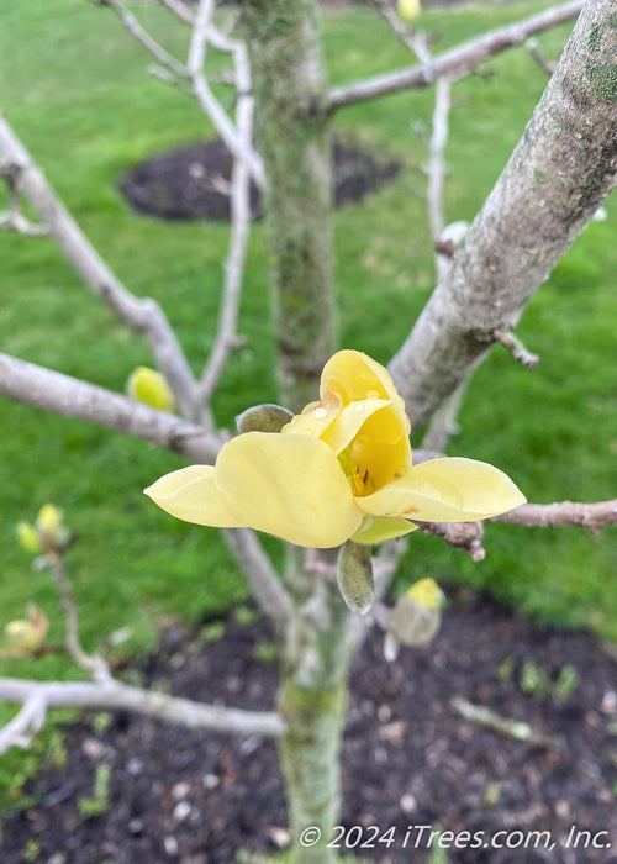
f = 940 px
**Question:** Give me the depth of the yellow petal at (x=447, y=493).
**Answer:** 28.0 centimeters

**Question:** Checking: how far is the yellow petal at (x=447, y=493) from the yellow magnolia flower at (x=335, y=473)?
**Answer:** 3.8 centimeters

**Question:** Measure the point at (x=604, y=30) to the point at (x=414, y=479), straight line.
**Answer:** 13.5 centimeters

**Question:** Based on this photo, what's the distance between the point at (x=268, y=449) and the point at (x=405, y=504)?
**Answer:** 4.3 centimeters

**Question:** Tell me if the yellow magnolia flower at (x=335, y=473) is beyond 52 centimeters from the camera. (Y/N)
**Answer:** N

